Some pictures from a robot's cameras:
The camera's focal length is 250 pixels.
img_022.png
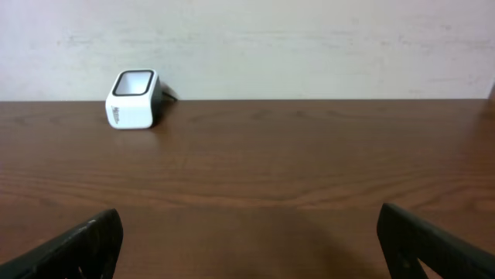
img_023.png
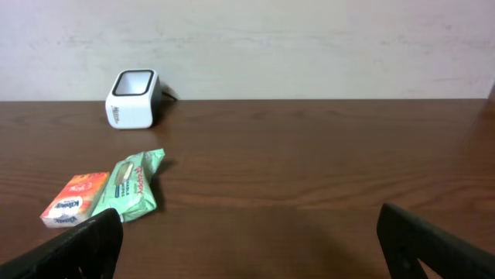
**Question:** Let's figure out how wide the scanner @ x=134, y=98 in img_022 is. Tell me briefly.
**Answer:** Close to 4.0 inches.

